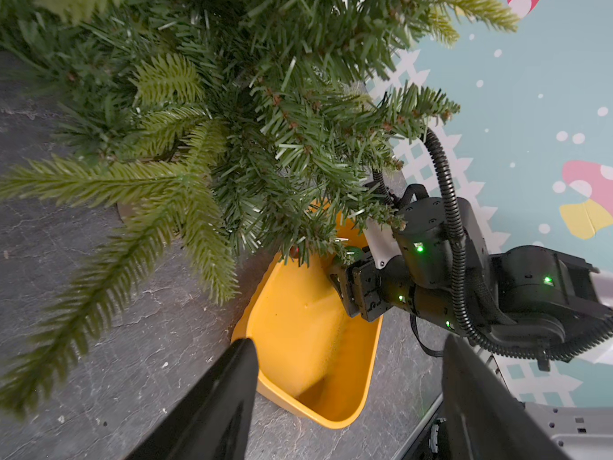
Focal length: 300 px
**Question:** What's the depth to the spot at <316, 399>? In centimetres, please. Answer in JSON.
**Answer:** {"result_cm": 36.5}

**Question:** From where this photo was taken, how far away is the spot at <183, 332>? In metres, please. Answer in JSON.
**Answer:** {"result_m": 0.320}

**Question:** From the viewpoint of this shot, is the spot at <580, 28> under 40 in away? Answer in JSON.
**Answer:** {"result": true}

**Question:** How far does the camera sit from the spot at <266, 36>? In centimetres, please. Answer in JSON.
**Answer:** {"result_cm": 13.4}

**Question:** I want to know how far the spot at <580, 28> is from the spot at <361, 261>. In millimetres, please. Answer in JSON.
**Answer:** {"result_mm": 604}

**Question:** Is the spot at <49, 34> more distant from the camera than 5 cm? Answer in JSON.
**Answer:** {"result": true}

